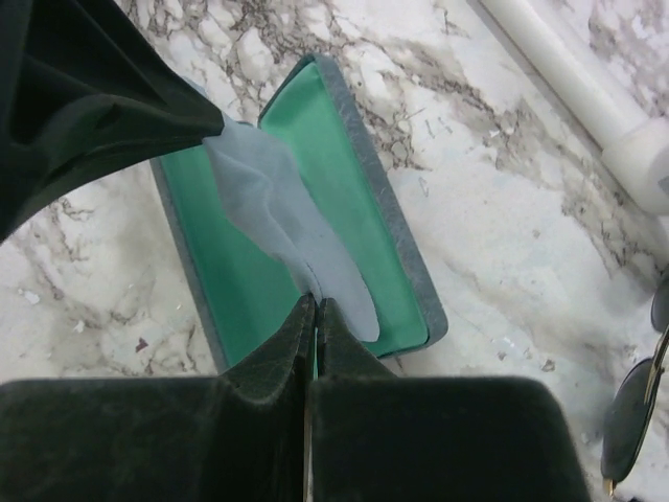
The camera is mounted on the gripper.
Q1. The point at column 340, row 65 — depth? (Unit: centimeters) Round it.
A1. Roughly 27 centimetres from the viewpoint.

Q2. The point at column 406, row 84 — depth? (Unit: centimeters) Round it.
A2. Roughly 26 centimetres from the viewpoint.

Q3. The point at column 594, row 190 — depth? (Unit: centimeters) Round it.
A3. Roughly 24 centimetres from the viewpoint.

